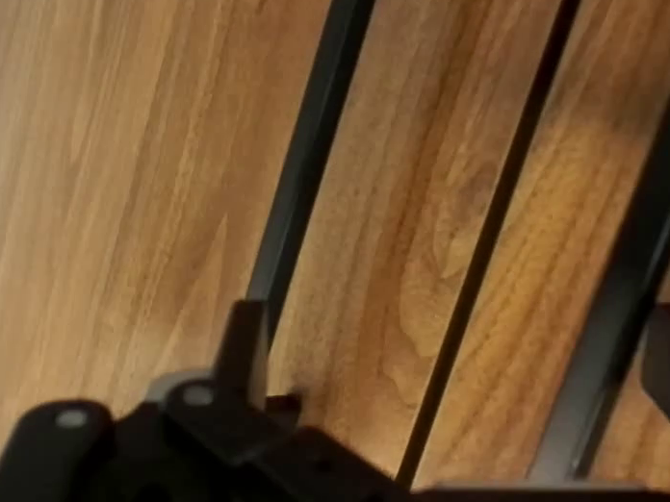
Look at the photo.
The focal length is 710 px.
depth of point 203,414
Approx. 11.0 cm
Find the real distance, not the image one, between point 329,300 and point 203,414.
Approx. 14.1 cm
Relative to the camera, is point 41,17 farther off than point 538,12?
Yep
